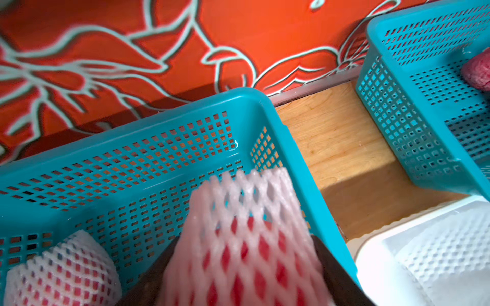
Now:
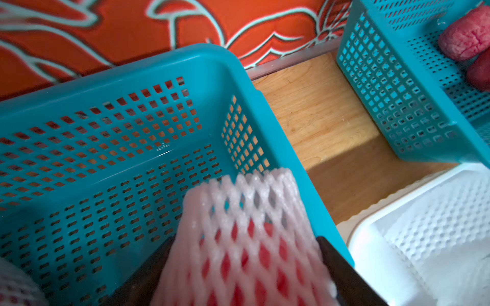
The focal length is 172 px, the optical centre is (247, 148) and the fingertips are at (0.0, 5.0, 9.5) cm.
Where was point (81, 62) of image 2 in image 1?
[151, 96]
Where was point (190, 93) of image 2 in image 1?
[230, 122]
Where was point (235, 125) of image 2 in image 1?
[263, 148]
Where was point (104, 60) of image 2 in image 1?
[166, 94]
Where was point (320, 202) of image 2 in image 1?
[327, 211]
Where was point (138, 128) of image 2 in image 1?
[189, 146]
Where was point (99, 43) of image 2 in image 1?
[165, 83]
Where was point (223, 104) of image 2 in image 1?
[255, 131]
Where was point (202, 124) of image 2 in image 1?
[235, 144]
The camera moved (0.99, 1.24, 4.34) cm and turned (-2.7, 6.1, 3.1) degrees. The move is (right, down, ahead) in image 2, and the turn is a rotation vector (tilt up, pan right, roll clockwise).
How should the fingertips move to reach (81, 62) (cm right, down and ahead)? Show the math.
Same point in image 1: (151, 96)
Lens distortion: small
Without the rotation = (151, 96) rotated by (2.7, -6.1, -3.1) degrees = (120, 89)
Disparity in x = 120 - 81 = 39 px
Pixels from centre = 120 - 247 = -127 px
Depth = (focal length × move right - pixels from centre × move ahead) / disparity = (172 × 0.99 - (-127) × 4.34) / 39 = (170.28 - (-551.18)) / 39 = 721.46 / 39 = 18.5 cm
Right of the camera ≈ -18.0 cm
Down from the camera ≈ -8.6 cm
From the fingertips = (right, down, depth) - fingertips = (-18.0, -8.6, 18.5) - (0.0, 5.0, 9.5) = (-18.0, -13.6, 9.0) cm
If I closed now, would that point be between the fingertips? no
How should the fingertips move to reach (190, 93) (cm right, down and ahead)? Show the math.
Same point in image 1: (230, 122)
Lens distortion: small, but non-square pixels can throw off triangulation
Depth by eye ≈ 17.7 cm
Right of the camera ≈ -5.9 cm
Down from the camera ≈ -5.3 cm
From the fingertips = (right, down, depth) - fingertips = (-5.9, -5.3, 17.7) - (0.0, 5.0, 9.5) = (-5.9, -10.3, 8.2) cm
If I closed now, would that point be between the fingertips? no
